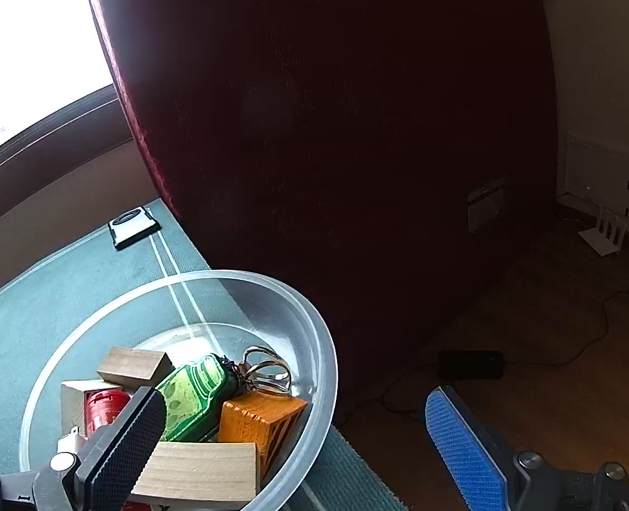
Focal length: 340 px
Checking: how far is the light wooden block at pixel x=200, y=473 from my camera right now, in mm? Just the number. 122
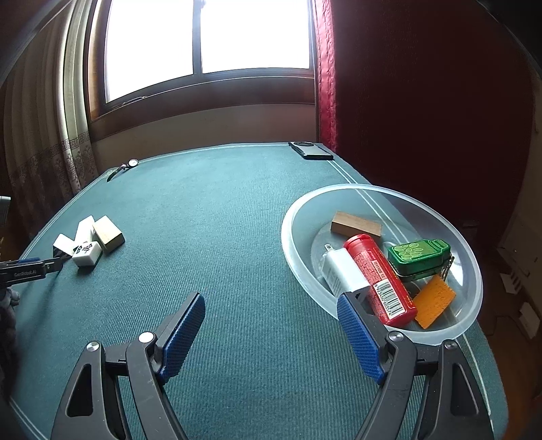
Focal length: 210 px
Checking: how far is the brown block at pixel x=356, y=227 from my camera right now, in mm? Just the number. 223
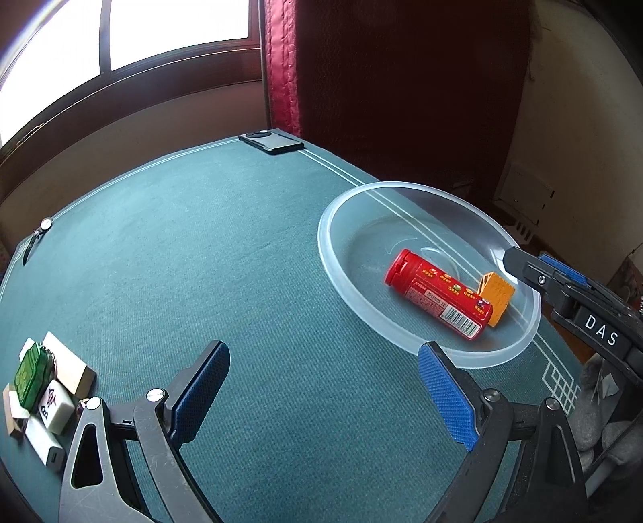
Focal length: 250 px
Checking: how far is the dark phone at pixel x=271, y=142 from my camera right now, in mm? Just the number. 433
